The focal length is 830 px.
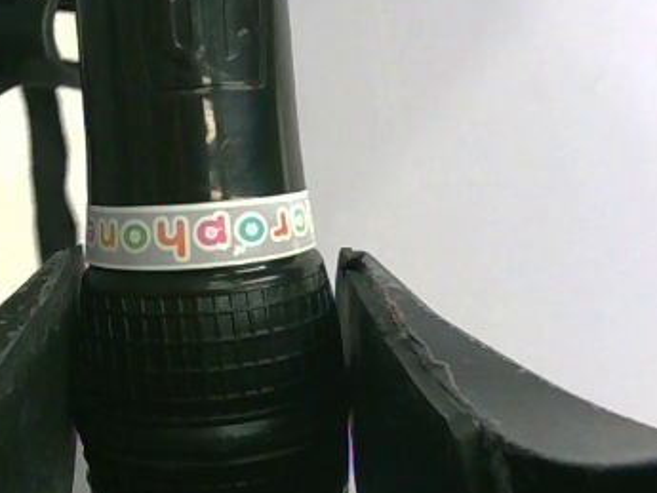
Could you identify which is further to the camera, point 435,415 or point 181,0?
point 181,0

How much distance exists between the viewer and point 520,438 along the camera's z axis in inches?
2.80

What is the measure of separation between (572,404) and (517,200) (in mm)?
608

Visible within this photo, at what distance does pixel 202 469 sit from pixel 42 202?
0.43 m

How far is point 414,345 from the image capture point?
0.337 ft

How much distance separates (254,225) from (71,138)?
0.47m

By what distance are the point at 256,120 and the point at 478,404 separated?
53mm

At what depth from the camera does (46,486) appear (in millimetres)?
102

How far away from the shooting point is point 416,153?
2.289ft

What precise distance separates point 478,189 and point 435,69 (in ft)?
0.35

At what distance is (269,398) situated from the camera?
117 mm

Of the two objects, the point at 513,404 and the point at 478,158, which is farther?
the point at 478,158

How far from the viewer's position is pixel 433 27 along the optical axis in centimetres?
69.3

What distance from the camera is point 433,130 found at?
27.34 inches

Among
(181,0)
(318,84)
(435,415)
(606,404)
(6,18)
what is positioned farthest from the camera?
(318,84)

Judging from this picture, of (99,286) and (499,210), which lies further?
(499,210)

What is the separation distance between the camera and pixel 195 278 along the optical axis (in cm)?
11.5

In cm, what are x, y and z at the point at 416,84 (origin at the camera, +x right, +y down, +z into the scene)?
(7.2, -13.7, 69.7)

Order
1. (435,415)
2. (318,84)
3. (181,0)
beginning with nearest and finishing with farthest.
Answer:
(435,415)
(181,0)
(318,84)

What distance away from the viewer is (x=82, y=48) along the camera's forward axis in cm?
11.9

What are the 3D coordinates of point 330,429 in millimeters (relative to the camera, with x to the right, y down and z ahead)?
(0, 27, 124)

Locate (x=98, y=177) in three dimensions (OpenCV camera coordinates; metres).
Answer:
(-0.035, -0.010, 0.120)
